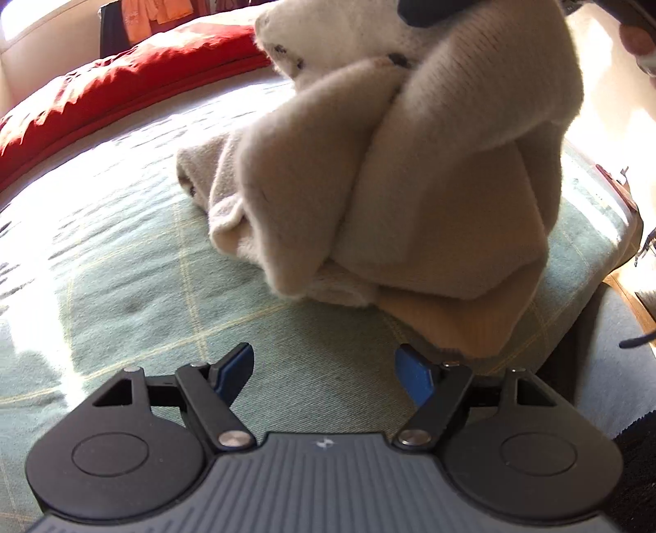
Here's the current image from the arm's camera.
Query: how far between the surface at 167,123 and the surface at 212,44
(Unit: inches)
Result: 10.7 in
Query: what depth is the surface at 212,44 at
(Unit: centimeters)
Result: 55.3 cm
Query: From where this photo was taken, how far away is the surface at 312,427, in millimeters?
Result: 209 mm
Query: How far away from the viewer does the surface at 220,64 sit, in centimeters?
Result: 59.4 cm
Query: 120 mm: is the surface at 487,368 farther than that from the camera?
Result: yes
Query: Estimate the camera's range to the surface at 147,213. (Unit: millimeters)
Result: 343 mm
